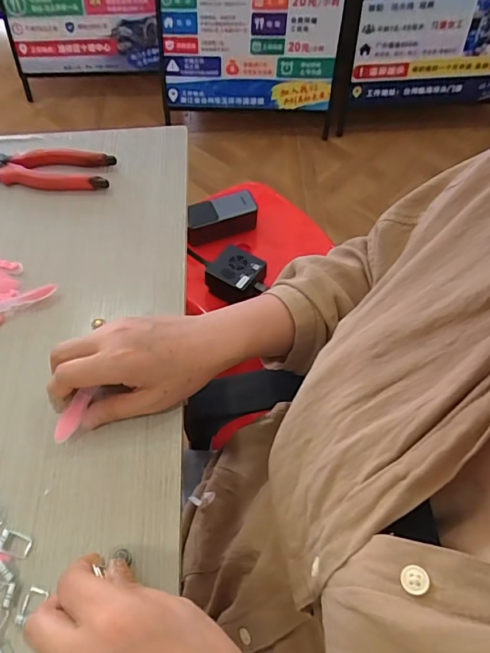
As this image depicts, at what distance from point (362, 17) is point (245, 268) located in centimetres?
126.4

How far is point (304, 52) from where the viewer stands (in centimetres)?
152.7

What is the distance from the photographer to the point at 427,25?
1.588 metres

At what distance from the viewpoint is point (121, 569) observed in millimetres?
245

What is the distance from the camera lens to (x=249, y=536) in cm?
36.7

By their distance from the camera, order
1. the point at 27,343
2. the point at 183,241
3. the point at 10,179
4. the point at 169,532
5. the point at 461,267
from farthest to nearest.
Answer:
1. the point at 183,241
2. the point at 10,179
3. the point at 27,343
4. the point at 169,532
5. the point at 461,267

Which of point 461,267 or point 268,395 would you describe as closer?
point 461,267

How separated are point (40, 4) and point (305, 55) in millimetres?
904

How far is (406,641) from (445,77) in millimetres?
1896

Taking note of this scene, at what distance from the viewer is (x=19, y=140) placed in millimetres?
477

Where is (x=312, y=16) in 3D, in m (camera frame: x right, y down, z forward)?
(0.201, -0.952, 1.488)

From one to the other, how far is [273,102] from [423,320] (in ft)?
5.027

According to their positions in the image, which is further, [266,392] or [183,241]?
[183,241]

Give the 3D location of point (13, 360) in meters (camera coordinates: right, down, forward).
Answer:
(-0.193, 0.029, 0.357)

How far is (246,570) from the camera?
1.157 feet

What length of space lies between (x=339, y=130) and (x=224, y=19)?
20.92 inches

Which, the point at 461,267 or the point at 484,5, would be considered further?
the point at 484,5

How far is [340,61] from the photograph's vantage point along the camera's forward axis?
157.5 cm

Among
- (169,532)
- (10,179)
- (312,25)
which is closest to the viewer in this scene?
(169,532)

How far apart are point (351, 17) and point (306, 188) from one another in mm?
513

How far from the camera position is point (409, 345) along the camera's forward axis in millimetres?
245

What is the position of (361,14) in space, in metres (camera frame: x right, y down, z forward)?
(0.356, -0.968, 1.516)

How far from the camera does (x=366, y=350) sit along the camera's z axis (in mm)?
262
